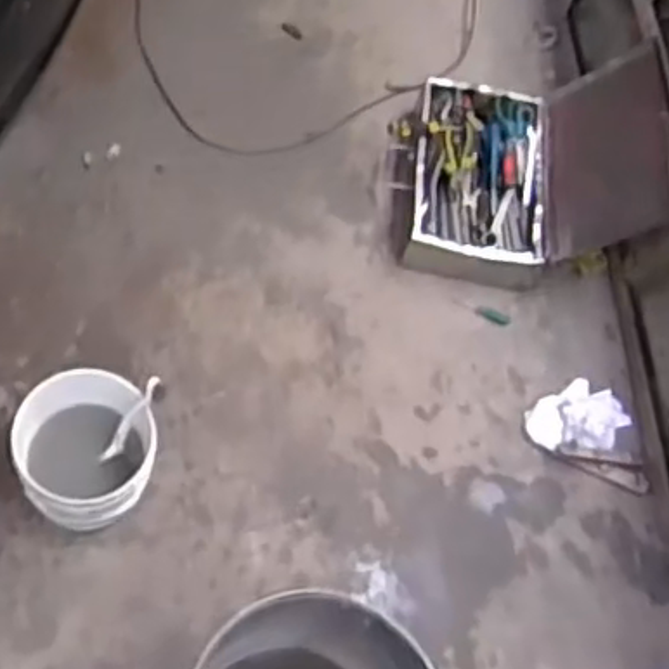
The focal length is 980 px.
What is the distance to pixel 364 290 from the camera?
168.3 centimetres

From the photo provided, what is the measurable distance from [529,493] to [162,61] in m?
1.00

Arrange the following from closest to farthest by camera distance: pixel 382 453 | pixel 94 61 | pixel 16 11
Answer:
1. pixel 16 11
2. pixel 382 453
3. pixel 94 61

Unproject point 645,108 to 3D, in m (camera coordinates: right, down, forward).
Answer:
(0.511, -0.378, 1.652)

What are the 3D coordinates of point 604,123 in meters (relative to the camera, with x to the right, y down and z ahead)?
(0.454, -0.361, 1.690)

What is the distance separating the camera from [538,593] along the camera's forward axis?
151.8 cm

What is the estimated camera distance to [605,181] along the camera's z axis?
1.65m

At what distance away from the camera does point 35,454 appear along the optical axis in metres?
1.40

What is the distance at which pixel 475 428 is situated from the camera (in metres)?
1.62

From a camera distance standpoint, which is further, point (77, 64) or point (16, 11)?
point (77, 64)

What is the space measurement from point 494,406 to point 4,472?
2.558 feet

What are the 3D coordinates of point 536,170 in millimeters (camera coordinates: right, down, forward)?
(351, -292, 1748)

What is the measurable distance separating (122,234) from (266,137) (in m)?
0.33

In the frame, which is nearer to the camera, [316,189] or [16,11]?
[16,11]

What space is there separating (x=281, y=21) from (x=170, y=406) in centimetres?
84.6

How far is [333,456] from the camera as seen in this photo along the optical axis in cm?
157.7

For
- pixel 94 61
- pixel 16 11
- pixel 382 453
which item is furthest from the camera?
pixel 94 61

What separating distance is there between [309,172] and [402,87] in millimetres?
287

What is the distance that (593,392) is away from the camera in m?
1.68

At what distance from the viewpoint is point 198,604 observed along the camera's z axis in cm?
144.3

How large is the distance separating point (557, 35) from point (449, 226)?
1.844ft

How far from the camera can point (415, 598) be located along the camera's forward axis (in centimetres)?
149.1
